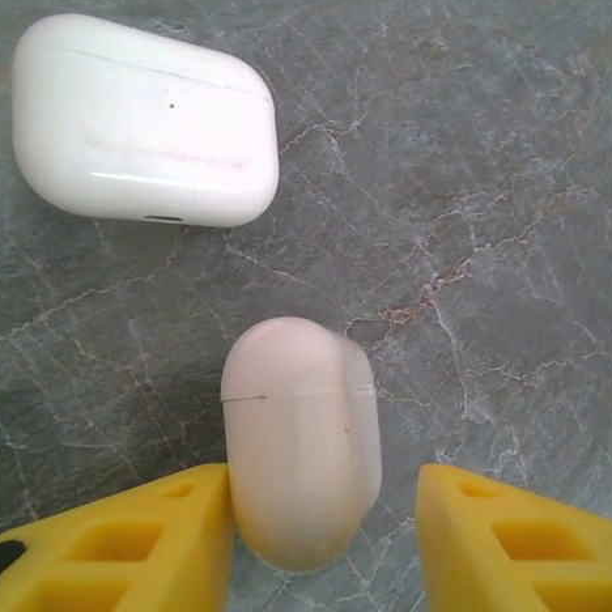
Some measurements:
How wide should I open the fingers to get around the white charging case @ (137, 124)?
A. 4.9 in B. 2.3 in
B.
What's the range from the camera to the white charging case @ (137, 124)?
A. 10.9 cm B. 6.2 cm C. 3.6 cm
A.
